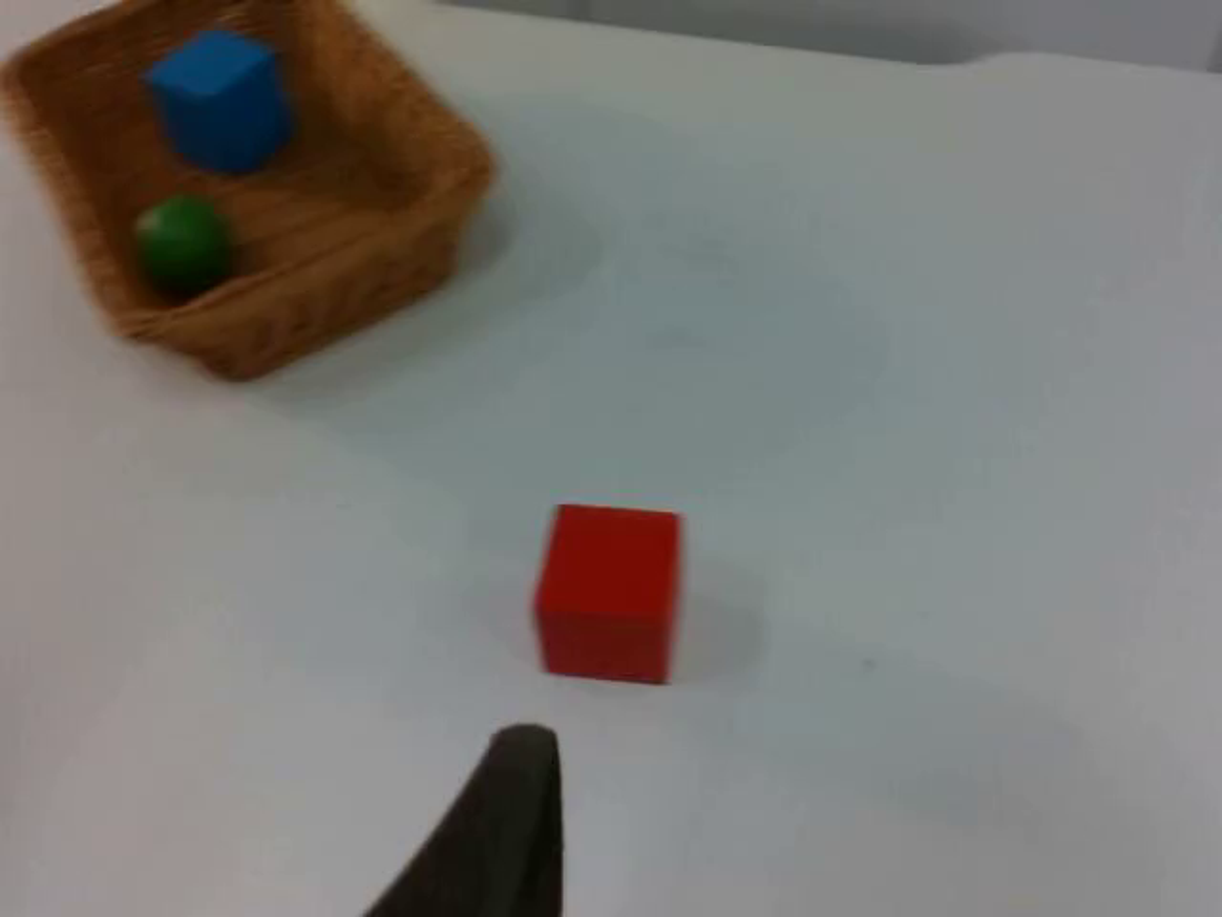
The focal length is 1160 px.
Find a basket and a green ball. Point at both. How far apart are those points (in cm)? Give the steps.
Basket: at (337, 272), depth ≈ 52.6 cm
Green ball: at (184, 243), depth ≈ 56.6 cm
Difference in the image plane ≈ 8.5 cm
Depth difference = 56.6 - 52.6 = 4.0 cm
Distance = √(difference in the image plane² + depth difference²) = √(8.5² + 4.0²) = 9.4 cm
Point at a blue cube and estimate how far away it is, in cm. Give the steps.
Pixel: (218, 90)
Opposite edges: (164, 127), (279, 80)
Span in the image = √((279 - 164)² + (127 - 80)²) = 124 px
True span ≈ 6.8 cm
Depth = focal length × true span / span in the image = 1160 × 6.8 / 124 = 63.6 cm
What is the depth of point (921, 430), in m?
0.521
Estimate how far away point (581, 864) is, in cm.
40.3
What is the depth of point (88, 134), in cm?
68.2
